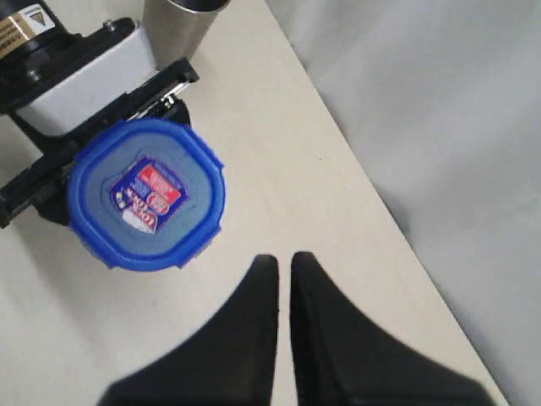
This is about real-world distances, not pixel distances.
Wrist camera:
direct distance the spot at pixel x=484, y=57–the spot at pixel x=239, y=258 = 32.6 centimetres
the spot at pixel x=421, y=147 camera range = 51.5 centimetres
distance camera to the red-and-white sticker at pixel x=151, y=196 = 21.9 centimetres
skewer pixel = Can't see any skewer
